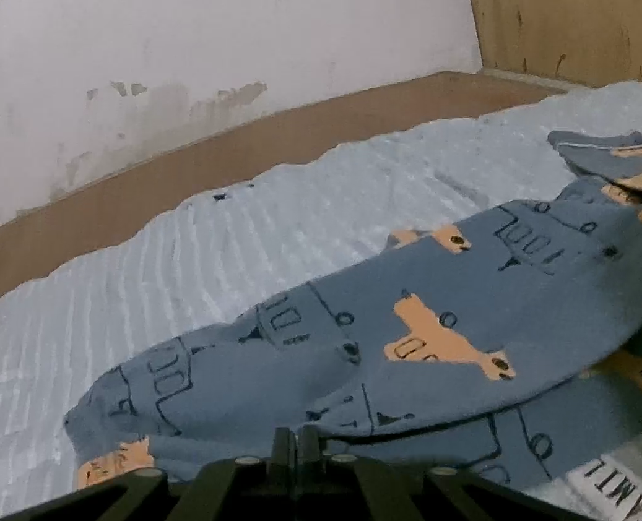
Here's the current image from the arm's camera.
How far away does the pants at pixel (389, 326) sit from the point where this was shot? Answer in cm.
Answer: 23.8 cm
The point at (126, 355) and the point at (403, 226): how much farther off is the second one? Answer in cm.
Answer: 6.3 cm
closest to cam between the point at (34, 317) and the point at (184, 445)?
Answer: the point at (184, 445)
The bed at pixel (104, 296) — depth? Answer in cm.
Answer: 38.4 cm
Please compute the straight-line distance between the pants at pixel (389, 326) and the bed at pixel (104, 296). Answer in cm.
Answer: 27.3 cm
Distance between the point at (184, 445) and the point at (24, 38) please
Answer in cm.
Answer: 128.7 cm
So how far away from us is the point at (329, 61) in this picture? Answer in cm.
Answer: 126.9 cm
